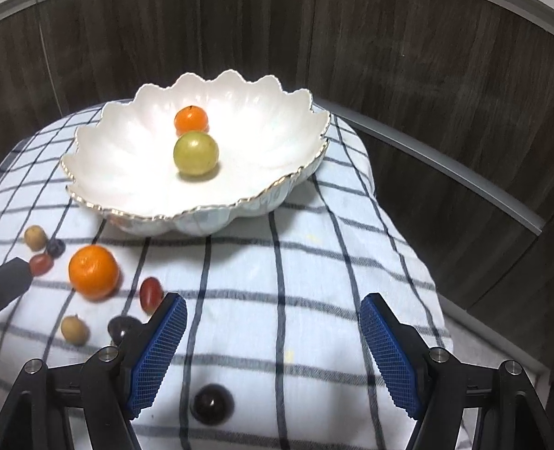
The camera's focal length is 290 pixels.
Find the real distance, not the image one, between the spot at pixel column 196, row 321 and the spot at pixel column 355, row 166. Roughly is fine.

Approx. 0.25 meters

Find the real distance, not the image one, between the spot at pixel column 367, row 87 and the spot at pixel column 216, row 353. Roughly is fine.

Approx. 0.52 meters

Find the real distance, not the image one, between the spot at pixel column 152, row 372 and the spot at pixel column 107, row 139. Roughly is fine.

Approx. 0.32 meters

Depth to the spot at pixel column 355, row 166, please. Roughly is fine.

Approx. 0.33 meters

